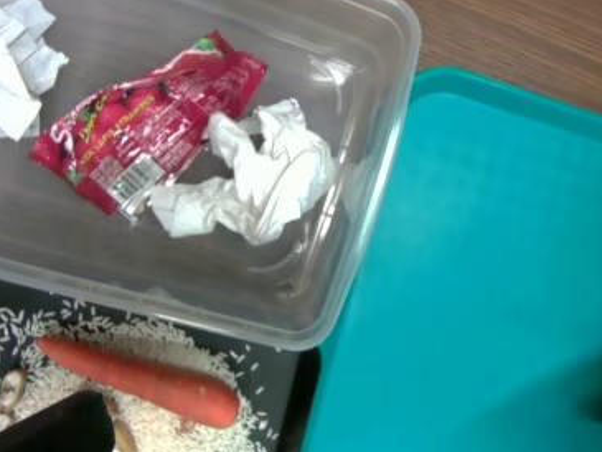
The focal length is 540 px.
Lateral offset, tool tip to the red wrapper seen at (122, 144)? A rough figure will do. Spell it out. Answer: left by fifteen centimetres
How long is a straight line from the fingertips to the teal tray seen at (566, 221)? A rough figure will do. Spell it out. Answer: thirty-four centimetres
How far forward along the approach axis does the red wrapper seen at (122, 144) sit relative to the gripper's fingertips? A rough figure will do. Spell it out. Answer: twenty-four centimetres
